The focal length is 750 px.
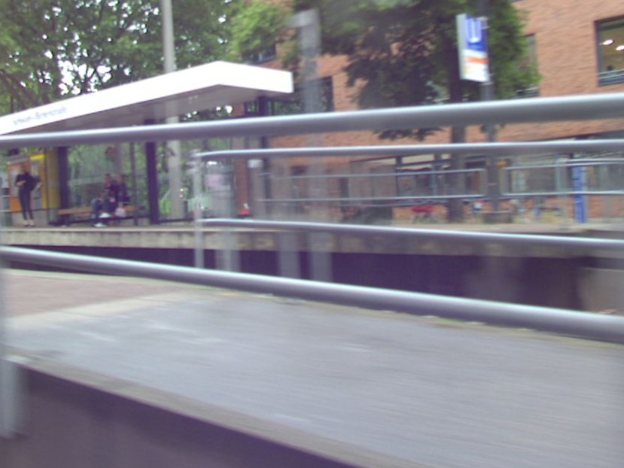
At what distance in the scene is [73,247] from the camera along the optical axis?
57.0 feet

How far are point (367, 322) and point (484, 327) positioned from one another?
1.48m

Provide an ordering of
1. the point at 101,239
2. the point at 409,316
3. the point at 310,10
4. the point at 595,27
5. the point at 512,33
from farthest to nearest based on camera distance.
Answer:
1. the point at 595,27
2. the point at 512,33
3. the point at 101,239
4. the point at 409,316
5. the point at 310,10

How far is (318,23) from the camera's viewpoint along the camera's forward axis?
15.2 feet

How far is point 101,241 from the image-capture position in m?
15.7

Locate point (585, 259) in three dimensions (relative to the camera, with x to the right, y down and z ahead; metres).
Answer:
(3.64, 0.33, 10.78)

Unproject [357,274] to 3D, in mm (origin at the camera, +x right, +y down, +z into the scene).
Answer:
(723, 656, 12915)

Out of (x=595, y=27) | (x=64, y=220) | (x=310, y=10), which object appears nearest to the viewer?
(x=310, y=10)

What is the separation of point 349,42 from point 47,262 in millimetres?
9566

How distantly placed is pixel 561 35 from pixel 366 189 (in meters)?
16.6

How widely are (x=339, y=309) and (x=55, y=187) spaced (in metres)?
11.5

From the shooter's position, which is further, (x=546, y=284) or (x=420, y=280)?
(x=420, y=280)

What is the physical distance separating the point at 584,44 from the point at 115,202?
58.0ft

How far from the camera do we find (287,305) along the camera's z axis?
11858 mm

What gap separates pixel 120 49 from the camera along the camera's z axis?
2415 centimetres

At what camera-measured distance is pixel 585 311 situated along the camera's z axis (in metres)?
9.51

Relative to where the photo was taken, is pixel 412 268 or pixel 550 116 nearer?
pixel 412 268

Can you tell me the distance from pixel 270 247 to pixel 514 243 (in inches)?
166

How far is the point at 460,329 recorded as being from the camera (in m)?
8.75

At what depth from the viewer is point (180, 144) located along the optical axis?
83.3 feet

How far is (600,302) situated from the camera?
34.2ft

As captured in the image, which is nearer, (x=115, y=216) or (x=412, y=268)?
(x=412, y=268)

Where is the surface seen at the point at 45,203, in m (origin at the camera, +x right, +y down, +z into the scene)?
(-7.29, -0.79, 19.82)
